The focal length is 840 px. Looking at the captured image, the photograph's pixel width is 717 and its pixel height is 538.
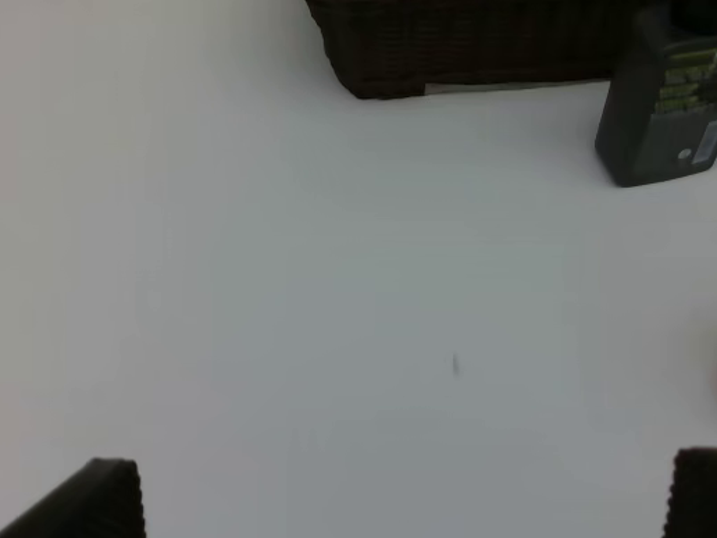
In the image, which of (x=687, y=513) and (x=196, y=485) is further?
(x=196, y=485)

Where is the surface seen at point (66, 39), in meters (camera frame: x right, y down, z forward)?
(-0.207, -0.163, 0.607)

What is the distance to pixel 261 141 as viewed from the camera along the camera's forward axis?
0.540 meters

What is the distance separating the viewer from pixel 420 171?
1.713ft

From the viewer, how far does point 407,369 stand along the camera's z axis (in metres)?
0.434

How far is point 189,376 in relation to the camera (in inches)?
17.04

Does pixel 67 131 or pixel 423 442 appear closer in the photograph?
pixel 423 442

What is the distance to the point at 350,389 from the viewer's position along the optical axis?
0.426 meters

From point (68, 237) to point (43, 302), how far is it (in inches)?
1.83

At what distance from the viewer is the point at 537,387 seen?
42.6 cm

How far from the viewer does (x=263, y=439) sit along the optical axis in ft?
1.346

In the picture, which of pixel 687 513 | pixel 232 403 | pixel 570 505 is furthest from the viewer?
pixel 232 403

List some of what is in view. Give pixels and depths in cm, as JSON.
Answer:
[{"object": "pump bottle", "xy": [681, 92], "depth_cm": 45.0}, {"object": "dark basket", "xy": [487, 20], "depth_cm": 50.3}]

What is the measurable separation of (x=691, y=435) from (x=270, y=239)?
246 millimetres

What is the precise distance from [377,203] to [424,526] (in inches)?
7.84

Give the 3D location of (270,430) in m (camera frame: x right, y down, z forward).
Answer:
(-0.043, 0.078, 0.413)

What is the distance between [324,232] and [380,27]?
0.128 m

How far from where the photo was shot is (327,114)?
55.5cm
